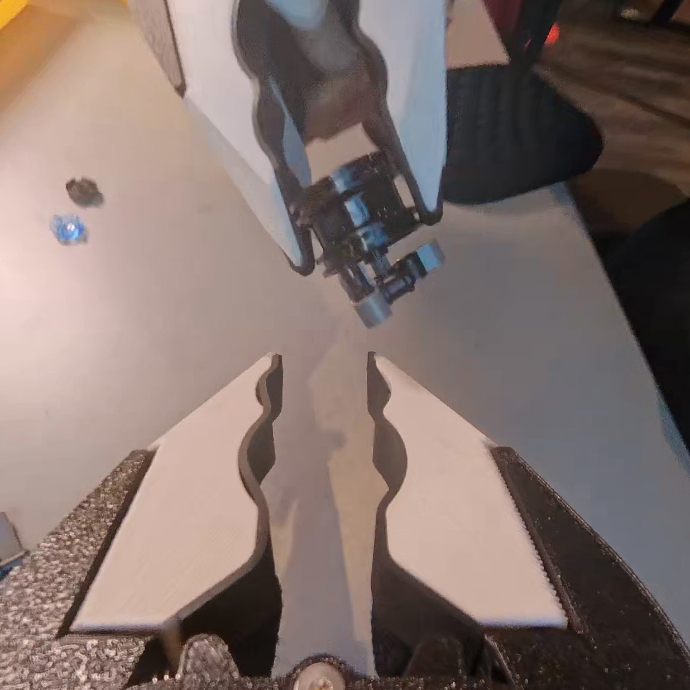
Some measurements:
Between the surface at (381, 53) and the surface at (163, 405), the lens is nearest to the surface at (381, 53).
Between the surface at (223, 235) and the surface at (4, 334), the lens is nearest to the surface at (4, 334).
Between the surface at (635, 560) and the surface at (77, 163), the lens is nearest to the surface at (635, 560).
